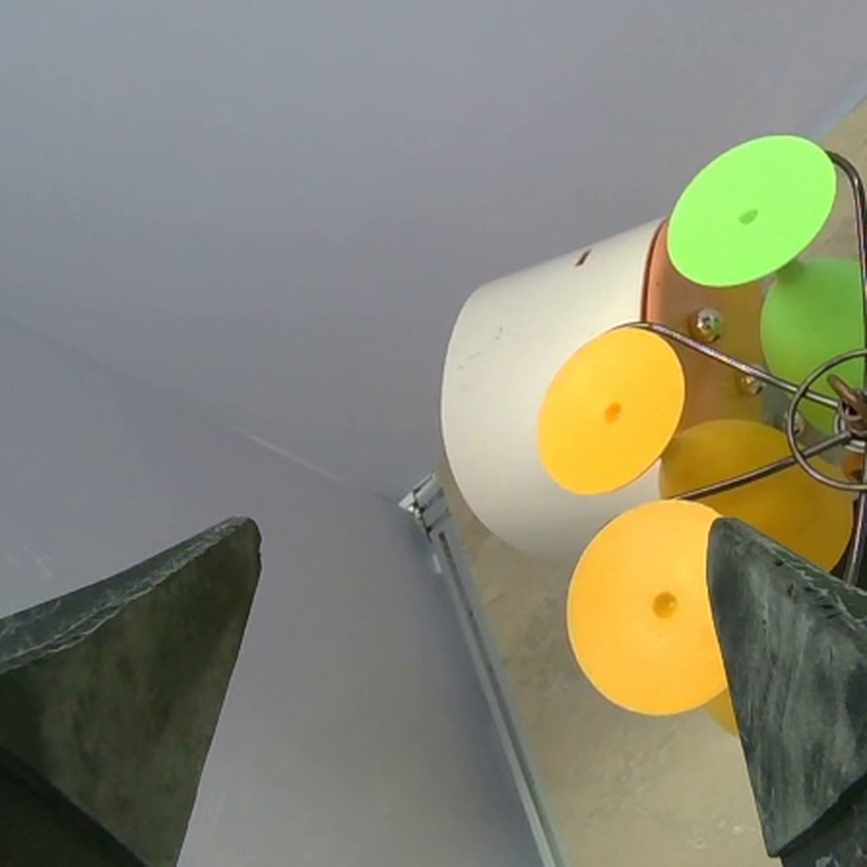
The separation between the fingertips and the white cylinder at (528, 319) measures 37.0 centimeters.
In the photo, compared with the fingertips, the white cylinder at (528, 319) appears higher.
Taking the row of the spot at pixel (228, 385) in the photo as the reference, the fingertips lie below it.
